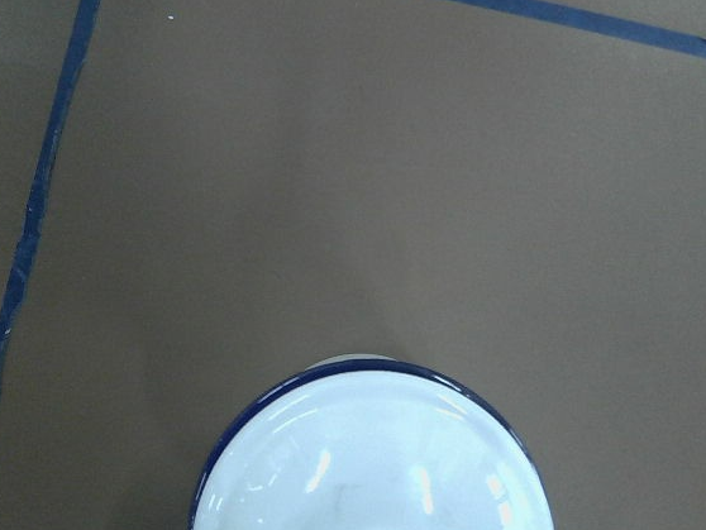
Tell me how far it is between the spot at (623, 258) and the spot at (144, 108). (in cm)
approx. 24.0 centimeters
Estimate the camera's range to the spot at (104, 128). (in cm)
approx. 28.2 centimeters
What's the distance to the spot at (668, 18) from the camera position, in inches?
approx. 11.4 inches
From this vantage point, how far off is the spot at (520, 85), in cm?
approx. 28.7 centimeters
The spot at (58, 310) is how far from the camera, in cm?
approx. 27.6 centimeters
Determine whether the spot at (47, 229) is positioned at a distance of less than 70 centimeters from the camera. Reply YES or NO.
YES
